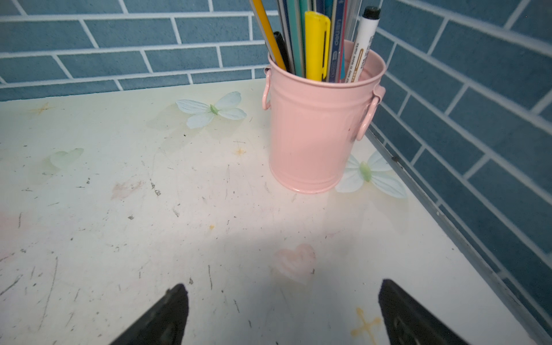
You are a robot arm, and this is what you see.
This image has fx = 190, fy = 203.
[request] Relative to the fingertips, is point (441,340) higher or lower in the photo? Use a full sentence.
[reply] In the photo, point (441,340) appears lower than the fingertips.
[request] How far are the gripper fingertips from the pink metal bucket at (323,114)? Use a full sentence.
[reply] Right now, the pink metal bucket is 4.5 in from the gripper tips.
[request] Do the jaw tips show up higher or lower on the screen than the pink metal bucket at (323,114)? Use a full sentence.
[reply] The jaw tips are lower in the picture.
